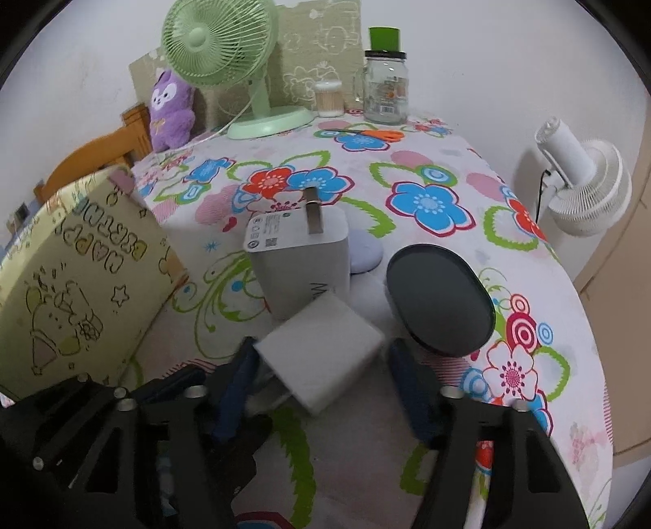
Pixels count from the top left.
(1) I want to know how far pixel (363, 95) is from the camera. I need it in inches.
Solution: 14.1 inches.
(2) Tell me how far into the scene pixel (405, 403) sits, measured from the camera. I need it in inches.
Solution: 3.3 inches.
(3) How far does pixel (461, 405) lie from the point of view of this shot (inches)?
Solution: 2.6 inches.
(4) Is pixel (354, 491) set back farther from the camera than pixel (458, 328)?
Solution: No.
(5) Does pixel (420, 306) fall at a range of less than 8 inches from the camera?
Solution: Yes.
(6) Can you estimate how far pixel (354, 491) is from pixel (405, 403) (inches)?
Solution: 2.0 inches.
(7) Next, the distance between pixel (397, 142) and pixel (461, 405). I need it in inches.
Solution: 13.6 inches.
